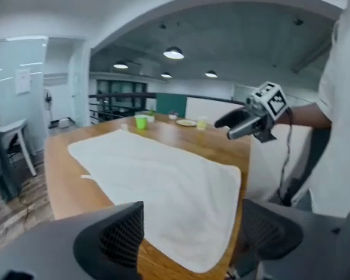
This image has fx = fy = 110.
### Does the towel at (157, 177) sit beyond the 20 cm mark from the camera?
Yes.

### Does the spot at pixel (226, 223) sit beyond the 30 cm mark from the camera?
No.

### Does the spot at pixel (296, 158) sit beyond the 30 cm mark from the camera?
Yes.

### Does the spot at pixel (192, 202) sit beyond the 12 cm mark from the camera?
Yes.

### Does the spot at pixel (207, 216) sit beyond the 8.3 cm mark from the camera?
Yes.

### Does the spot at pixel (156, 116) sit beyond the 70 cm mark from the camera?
Yes.

